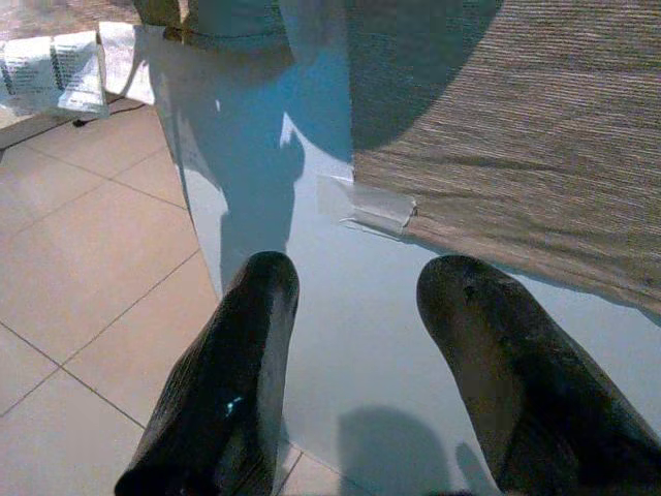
(1) farther from camera: the spot at <586, 130> or the spot at <169, 266>?
Solution: the spot at <169, 266>
(2) Let me know the depth of the spot at <384, 217>. Answer in inches. A rough figure will do.
Solution: 12 inches
(3) Looking at this photo, what's the depth of the spot at <75, 300>, in inches? A rough figure will do.
Solution: 38 inches
(4) Distance of the spot at <559, 245> from the lens, in inches? A rough figure will do.
Solution: 9 inches
(5) What's the z-distance of the spot at <559, 286> from the camera, in inches? A rough figure will do.
Solution: 10 inches
(6) Please give distance of the spot at <559, 245> from the spot at <169, 266>. Answer in inches. A rough figure will do.
Solution: 38 inches
